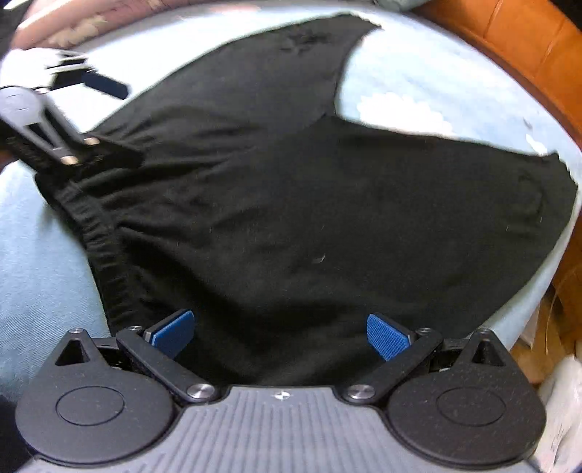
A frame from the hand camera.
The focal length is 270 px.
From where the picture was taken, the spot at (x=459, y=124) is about 12.5 inches away.
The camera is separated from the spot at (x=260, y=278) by 7.8 inches.
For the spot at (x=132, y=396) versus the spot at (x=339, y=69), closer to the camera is the spot at (x=132, y=396).
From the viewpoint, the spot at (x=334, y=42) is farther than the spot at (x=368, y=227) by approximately 7.8 inches.
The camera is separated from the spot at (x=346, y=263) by 8.2 inches.
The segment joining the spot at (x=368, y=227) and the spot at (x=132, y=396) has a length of 8.2 inches.
